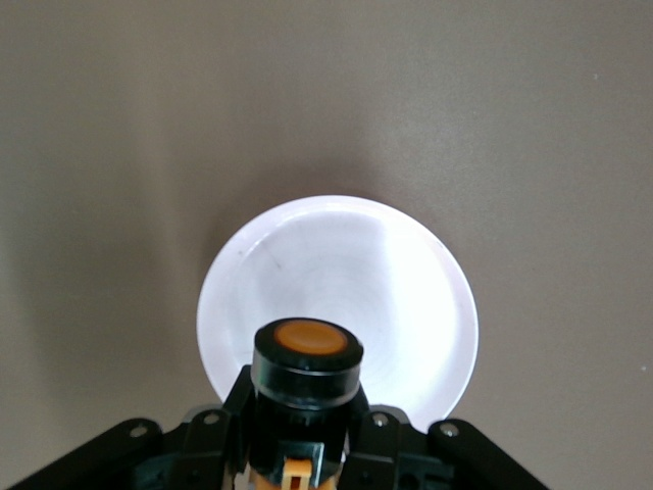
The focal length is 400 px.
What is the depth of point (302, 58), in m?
0.251
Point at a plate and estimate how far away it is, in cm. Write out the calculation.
Position in the image: (348, 260)
Endpoints: (203, 284), (477, 327)
Size in pixels = sqrt((477 - 203)**2 + (327 - 284)**2) = 277 px
Physical size ~ 18.5 cm
Distance from the camera = focal length * physical size / size in pixels = 400 * 18.5 / 277 = 26.7 cm
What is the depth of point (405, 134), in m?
0.253
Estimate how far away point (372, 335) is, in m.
0.272
